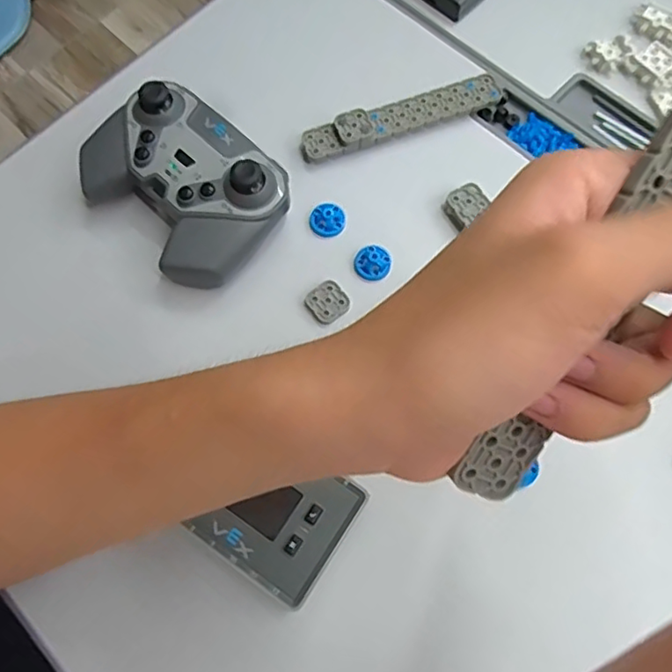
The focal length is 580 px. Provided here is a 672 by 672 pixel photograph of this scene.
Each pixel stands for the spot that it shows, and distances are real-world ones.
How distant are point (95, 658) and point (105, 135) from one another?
0.330m

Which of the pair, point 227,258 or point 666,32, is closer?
point 227,258

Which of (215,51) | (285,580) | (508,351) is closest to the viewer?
(508,351)

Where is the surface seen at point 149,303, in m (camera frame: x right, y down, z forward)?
(-0.131, -0.022, 0.394)

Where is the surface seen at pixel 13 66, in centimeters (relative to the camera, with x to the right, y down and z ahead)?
(-70.9, -59.1, 122.2)

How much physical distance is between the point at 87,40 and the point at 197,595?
134.9 centimetres

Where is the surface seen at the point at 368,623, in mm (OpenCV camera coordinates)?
(18, 167, 336)

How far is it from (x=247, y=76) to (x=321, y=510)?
42.1 centimetres

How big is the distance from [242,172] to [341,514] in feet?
0.693

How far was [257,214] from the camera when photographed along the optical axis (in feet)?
1.200

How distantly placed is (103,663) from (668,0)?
0.637 m

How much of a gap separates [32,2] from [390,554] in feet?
4.581

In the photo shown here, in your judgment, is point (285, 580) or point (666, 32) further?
point (666, 32)

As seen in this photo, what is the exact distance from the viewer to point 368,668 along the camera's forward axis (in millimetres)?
328

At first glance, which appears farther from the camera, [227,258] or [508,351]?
[227,258]

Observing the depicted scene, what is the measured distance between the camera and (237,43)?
51.5 centimetres

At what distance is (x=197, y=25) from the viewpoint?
0.474 m

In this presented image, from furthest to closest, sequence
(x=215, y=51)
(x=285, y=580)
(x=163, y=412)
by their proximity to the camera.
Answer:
(x=215, y=51), (x=285, y=580), (x=163, y=412)

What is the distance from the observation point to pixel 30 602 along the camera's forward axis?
0.295m

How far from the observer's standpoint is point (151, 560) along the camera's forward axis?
0.322m

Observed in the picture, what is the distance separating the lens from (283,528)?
31.4cm

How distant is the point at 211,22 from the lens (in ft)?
1.581

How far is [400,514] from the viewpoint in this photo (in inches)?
13.56
